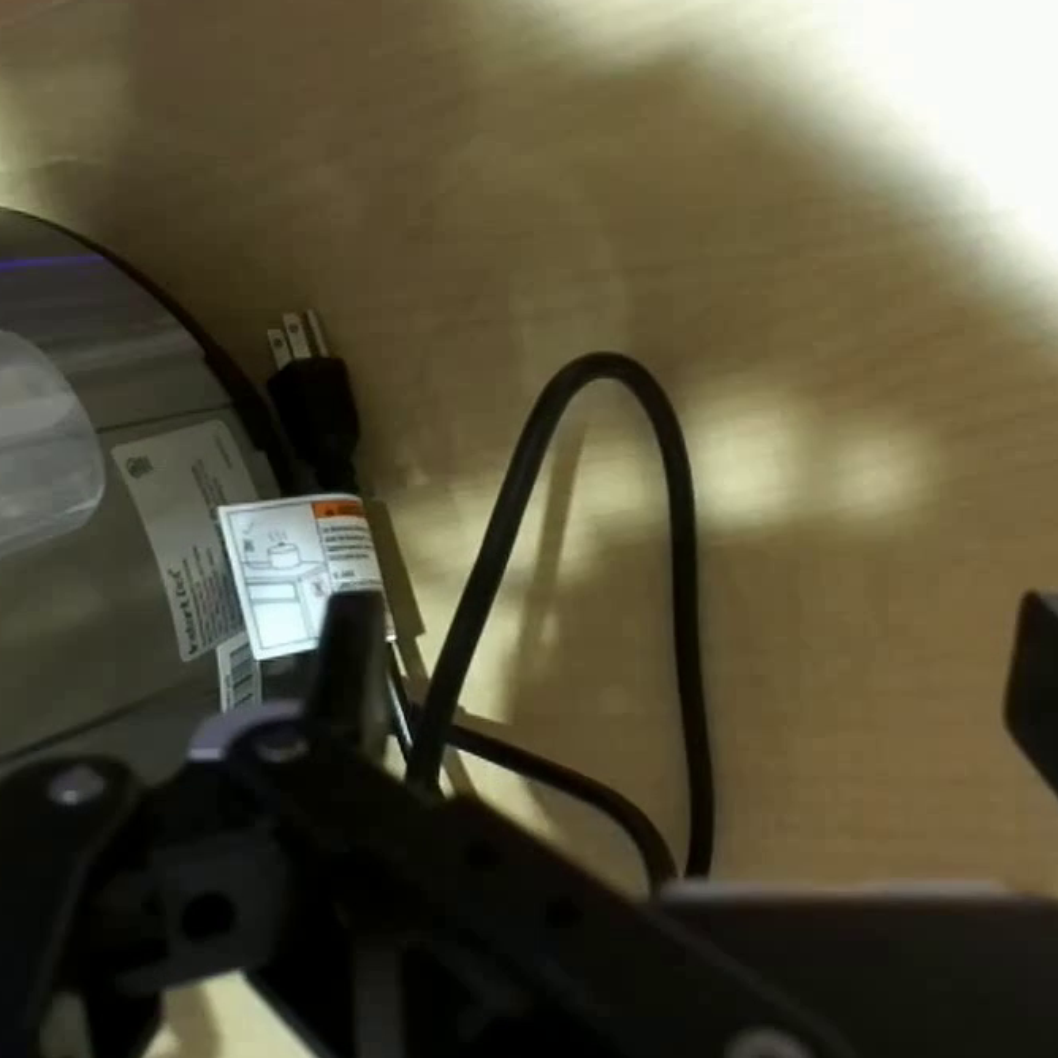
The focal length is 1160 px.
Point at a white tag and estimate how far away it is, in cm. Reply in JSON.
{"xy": [184, 469], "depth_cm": 32.1}
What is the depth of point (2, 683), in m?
0.25
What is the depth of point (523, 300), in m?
0.37
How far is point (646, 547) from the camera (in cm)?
37.0
